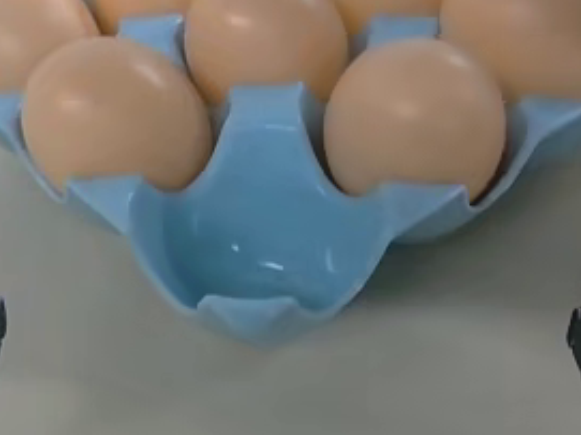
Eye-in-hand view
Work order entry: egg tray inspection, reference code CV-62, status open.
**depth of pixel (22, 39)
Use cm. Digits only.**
21.0

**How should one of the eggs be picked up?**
Grip it gently around its sides and lift it straight up so the shell doesn't crack.

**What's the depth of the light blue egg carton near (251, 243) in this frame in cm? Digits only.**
19.3

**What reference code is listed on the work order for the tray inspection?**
CV-62

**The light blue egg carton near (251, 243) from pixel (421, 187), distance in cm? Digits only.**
3.9

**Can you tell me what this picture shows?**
Several brown eggs sit in a light blue egg tray with one empty cup at the front, on a plain grey surface.

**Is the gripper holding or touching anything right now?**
No, nothing.

